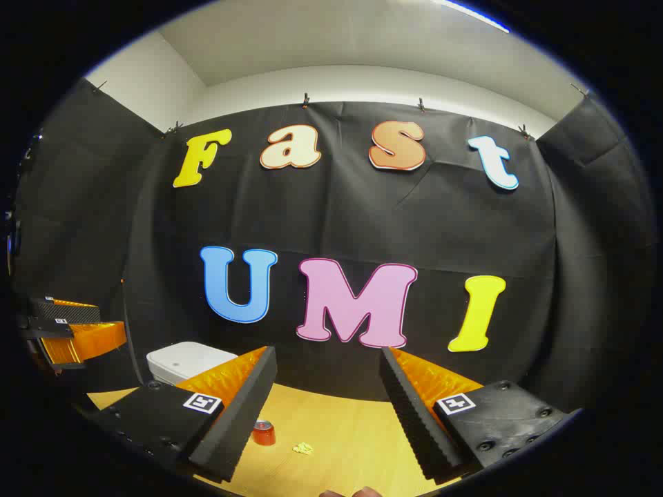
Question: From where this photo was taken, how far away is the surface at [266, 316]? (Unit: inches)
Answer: approximately 27.9 in

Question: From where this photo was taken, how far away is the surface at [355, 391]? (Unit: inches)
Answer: approximately 25.6 in

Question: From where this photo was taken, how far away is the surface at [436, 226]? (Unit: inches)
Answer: approximately 24.2 in

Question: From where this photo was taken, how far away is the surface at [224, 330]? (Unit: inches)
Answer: approximately 29.3 in

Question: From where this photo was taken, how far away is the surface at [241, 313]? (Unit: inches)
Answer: approximately 28.5 in

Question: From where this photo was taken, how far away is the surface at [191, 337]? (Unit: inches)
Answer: approximately 30.7 in

